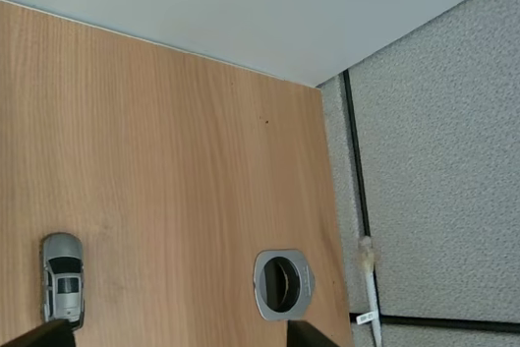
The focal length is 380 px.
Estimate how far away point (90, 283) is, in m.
0.280
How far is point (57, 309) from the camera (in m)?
0.246
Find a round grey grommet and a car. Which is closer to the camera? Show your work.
Round grey grommet: at (283, 275), depth ≈ 38.9 cm
Car: at (60, 251), depth ≈ 25.6 cm
Depths: 25.6 < 38.9
Closer: car
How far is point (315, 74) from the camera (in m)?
0.422
